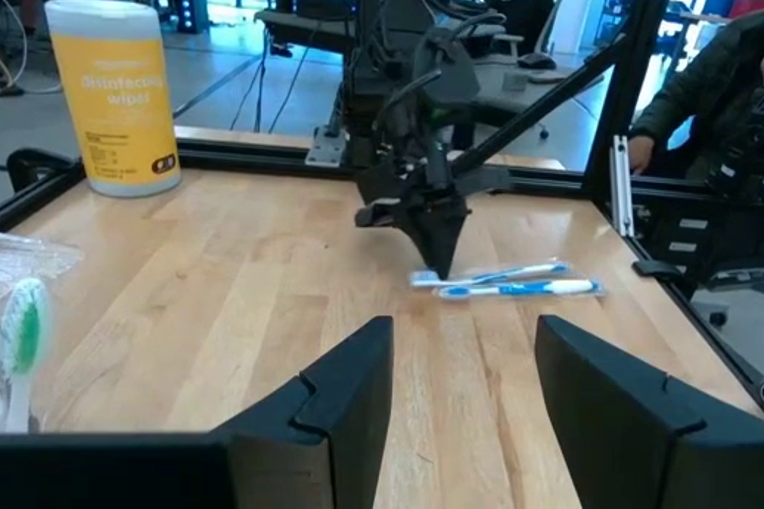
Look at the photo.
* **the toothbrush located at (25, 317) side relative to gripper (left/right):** left
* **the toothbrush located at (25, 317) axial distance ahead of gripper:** 0.03 m
